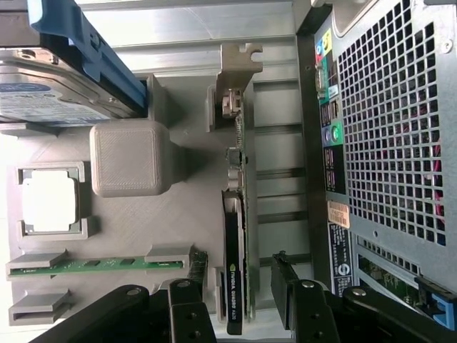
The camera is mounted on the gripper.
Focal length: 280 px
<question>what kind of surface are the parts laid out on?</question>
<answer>A flat grey panel.</answer>
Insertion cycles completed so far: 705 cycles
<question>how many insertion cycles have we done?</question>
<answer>We've completed 705 cycles so far.</answer>
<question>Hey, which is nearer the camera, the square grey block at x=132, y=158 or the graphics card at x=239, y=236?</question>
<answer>The square grey block.</answer>
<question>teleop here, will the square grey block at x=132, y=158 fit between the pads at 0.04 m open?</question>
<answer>Yes.</answer>
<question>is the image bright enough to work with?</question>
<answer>Yes, it's well lit.</answer>
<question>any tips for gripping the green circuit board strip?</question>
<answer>Hold it gently by its edges and avoid squeezing or bending it.</answer>
